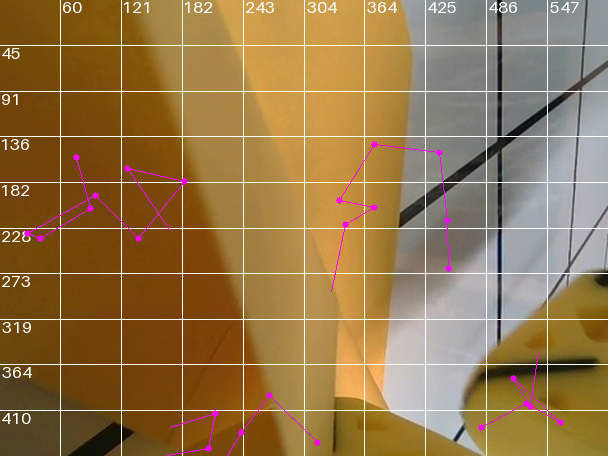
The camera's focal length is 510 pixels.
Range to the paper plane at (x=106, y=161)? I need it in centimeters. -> 6.2 cm
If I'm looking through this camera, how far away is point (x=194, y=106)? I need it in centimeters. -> 6.8 cm
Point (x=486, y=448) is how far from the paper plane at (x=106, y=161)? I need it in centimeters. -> 9.0 cm
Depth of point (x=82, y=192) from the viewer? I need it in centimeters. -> 6.2 cm
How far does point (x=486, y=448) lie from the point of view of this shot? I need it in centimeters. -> 10.1 cm
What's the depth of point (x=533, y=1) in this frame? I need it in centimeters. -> 17.4 cm
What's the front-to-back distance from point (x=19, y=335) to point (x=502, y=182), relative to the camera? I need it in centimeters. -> 11.6 cm
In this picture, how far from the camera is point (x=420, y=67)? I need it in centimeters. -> 12.4 cm
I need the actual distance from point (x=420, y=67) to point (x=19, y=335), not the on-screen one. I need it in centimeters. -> 10.4 cm
